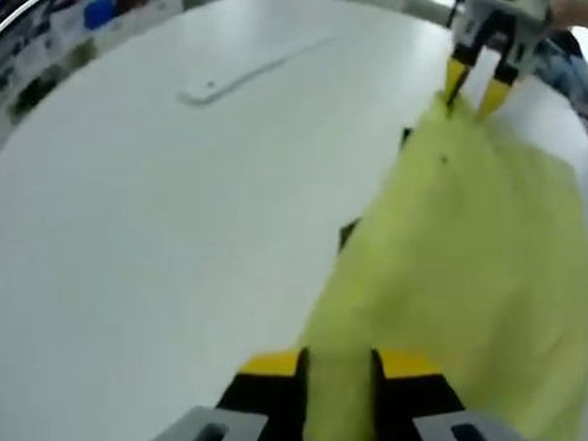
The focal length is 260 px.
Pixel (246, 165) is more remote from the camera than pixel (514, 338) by 0.087m.
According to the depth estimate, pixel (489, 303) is 0.117m from the camera.
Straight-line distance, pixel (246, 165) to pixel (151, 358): 0.143m.
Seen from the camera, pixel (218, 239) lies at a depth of 0.157m.
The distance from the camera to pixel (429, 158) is 0.182m.
